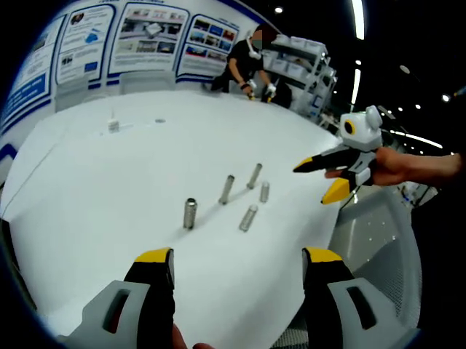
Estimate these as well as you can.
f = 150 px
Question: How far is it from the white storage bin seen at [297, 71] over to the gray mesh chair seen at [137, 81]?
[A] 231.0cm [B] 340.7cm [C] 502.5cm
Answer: [A]

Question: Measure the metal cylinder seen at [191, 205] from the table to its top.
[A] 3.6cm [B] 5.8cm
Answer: [B]

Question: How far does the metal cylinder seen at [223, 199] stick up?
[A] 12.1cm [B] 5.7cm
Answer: [B]

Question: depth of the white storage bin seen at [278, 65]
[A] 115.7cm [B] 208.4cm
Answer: [B]

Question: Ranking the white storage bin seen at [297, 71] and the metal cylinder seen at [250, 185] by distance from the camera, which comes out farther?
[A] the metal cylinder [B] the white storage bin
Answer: [B]

